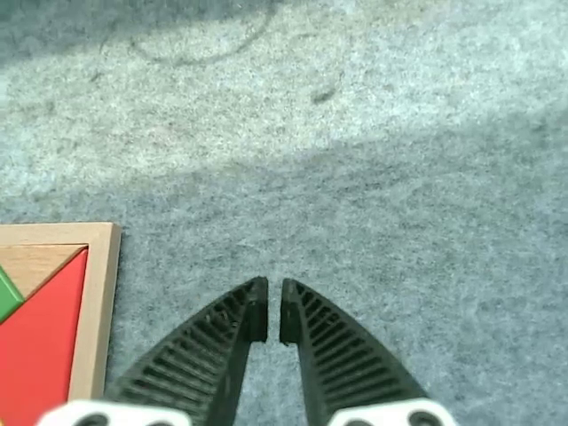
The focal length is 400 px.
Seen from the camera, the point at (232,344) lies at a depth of 9.6 cm.
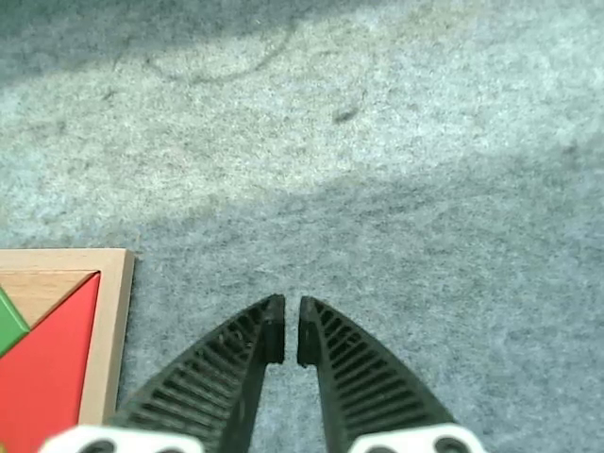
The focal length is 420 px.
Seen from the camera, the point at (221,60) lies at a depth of 21.6 cm.
